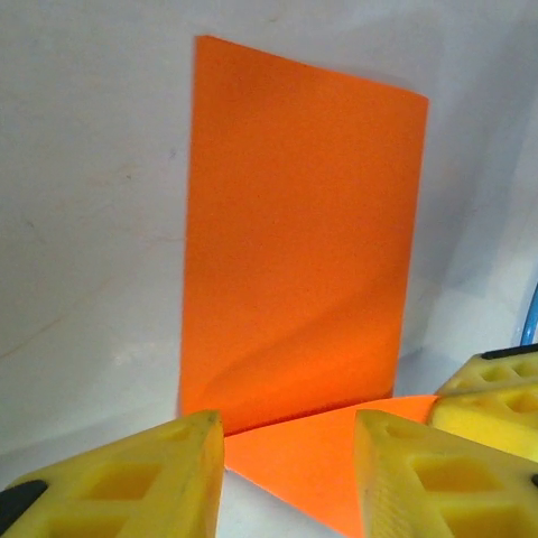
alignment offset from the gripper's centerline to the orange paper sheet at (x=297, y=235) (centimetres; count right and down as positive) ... (0.3, -2.3)
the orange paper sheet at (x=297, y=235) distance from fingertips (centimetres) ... 6.0
